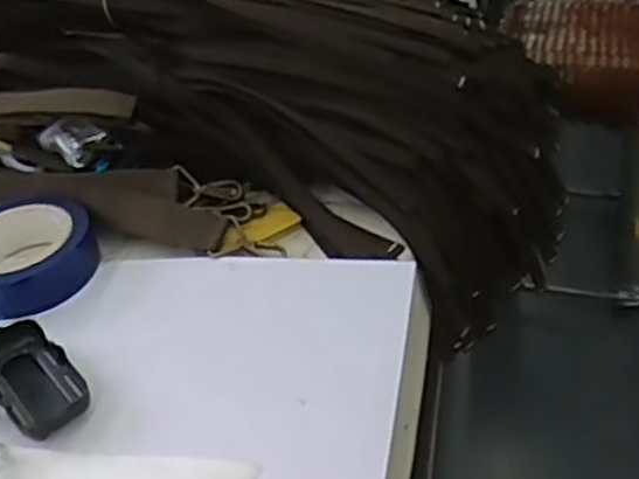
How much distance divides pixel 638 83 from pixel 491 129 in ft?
2.337

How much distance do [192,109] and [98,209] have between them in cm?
12.5

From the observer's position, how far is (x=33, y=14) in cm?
75.9

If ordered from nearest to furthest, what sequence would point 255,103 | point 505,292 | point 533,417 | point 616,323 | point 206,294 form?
1. point 206,294
2. point 255,103
3. point 505,292
4. point 533,417
5. point 616,323

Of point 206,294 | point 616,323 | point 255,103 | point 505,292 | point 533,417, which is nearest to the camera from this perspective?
point 206,294

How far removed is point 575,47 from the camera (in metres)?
1.414

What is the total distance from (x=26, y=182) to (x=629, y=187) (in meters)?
1.272

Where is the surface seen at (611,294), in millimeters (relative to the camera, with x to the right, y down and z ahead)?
(620, 118, 1662)

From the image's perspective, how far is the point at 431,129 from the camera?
2.287 ft

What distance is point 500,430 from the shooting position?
149.0 cm

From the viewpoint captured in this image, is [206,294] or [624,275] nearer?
[206,294]

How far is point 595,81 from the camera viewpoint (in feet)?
4.482

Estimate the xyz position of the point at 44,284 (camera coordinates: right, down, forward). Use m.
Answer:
(-0.223, 0.036, 0.644)

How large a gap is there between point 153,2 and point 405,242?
335 millimetres

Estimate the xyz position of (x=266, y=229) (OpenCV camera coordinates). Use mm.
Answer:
(-46, -9, 686)

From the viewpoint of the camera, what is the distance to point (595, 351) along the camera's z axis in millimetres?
1633

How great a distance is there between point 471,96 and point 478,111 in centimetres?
1.6

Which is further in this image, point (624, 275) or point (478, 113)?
point (624, 275)

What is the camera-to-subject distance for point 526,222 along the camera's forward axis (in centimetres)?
77.1

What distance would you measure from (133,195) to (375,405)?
0.982 ft

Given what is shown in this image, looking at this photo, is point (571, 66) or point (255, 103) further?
point (571, 66)

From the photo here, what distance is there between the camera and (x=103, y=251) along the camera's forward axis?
692 mm

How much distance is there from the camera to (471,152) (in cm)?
72.0
